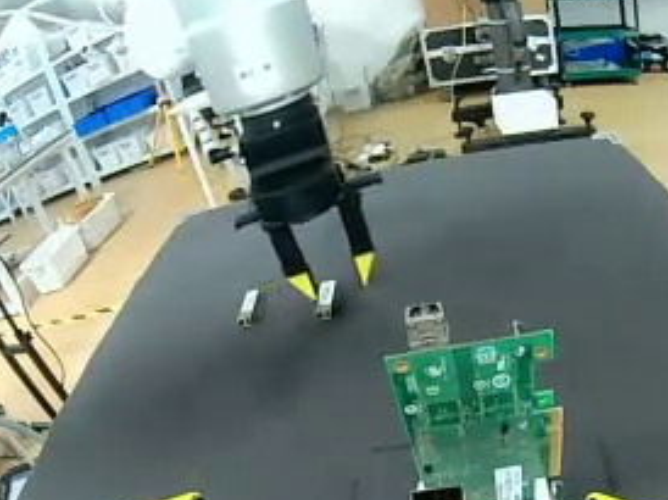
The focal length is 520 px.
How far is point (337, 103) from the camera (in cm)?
361.8
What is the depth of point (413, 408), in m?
0.210
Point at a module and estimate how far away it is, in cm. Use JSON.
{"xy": [486, 430], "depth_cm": 22.1}
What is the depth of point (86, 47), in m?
2.816
